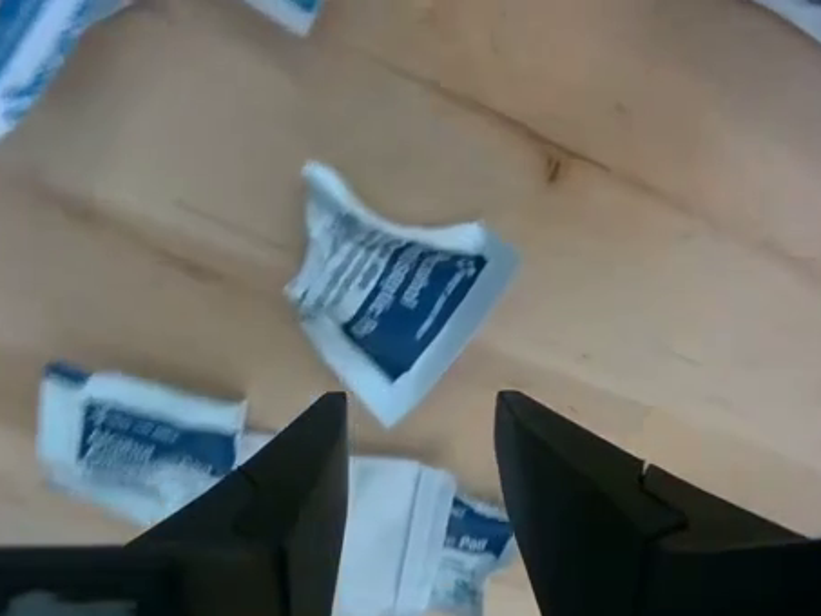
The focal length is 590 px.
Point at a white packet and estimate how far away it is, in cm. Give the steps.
Location: (396, 288)
Endpoints: (309, 234), (462, 346)
Size in the image = √((462 − 309)² + (346 − 234)²) = 190 px
Actual size ≈ 4.1 cm
Distance from the camera = focal length × actual size ÷ size in the image = 590 × 4.1 ÷ 190 = 12.7 cm
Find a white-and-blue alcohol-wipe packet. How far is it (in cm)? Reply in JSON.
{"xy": [135, 437], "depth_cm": 14.1}
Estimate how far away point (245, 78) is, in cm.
10.7
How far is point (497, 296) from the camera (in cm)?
12.4
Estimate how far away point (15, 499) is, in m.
0.17
